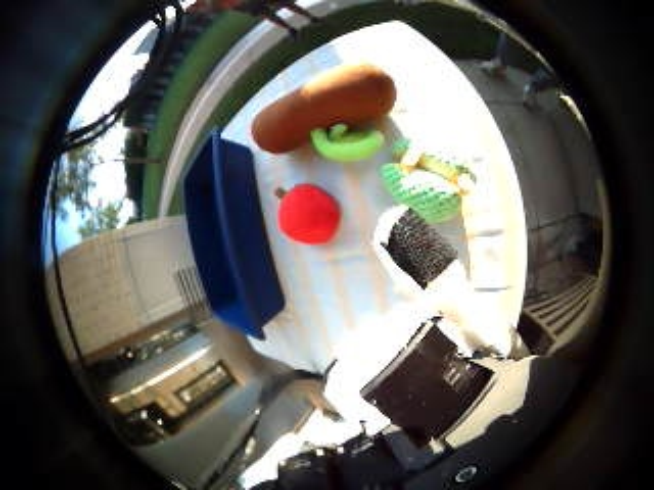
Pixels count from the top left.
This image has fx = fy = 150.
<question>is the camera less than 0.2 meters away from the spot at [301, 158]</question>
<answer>No.</answer>
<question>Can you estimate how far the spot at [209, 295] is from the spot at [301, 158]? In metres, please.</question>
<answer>0.409</answer>
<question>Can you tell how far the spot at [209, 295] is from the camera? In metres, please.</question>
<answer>0.344</answer>
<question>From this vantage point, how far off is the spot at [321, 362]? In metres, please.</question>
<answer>0.314</answer>
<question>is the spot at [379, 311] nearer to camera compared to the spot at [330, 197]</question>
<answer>No.</answer>
